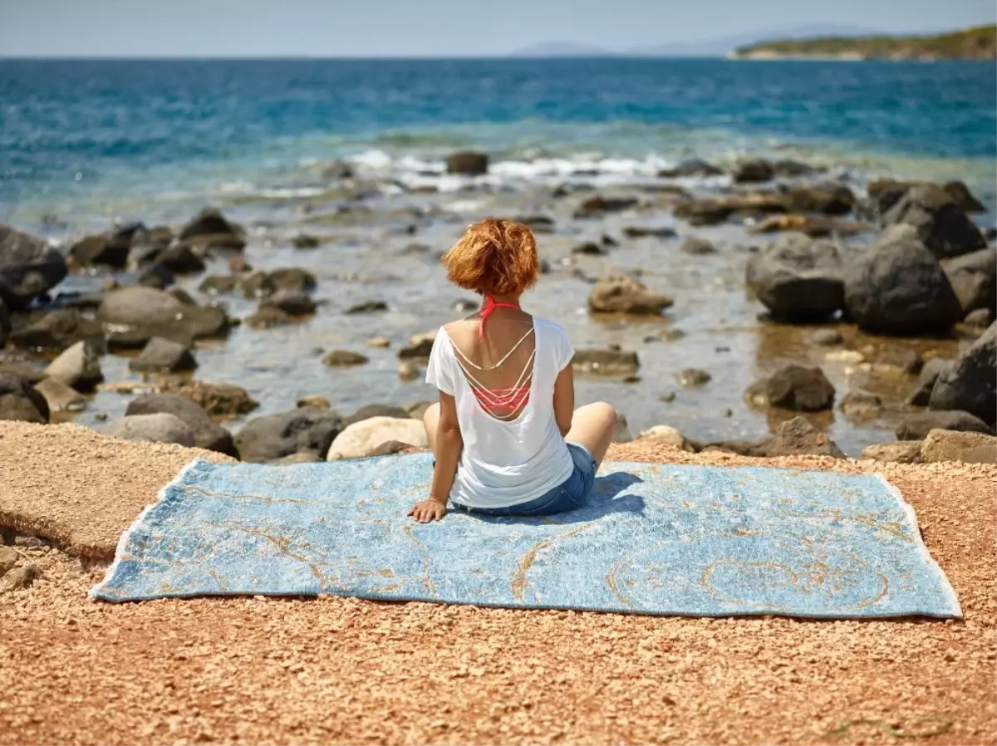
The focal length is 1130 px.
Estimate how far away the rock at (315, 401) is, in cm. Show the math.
Endpoints: (296, 401), (330, 403)
Actual size ≈ 32.6 cm
Size in the image = √((330 - 296)² + (403 - 401)²) = 34 px
Distance from the camera = focal length · actual size / size in the image = 1130 · 32.6 / 34 = 1083.5 cm
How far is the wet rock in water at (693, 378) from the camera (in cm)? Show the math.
Endpoints: (676, 379), (711, 375)
Actual size ≈ 34.6 cm
Size in the image = √((711 - 676)² + (379 - 375)²) = 35 px
Distance from the camera = focal length · actual size / size in the image = 1130 · 34.6 / 35 = 1117.1 cm
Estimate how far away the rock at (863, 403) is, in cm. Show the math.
Endpoints: (838, 405), (882, 405)
Actual size ≈ 39.3 cm
Size in the image = 882 - 838 = 44 px
Distance from the camera = focal length · actual size / size in the image = 1130 · 39.3 / 44 = 1009.3 cm
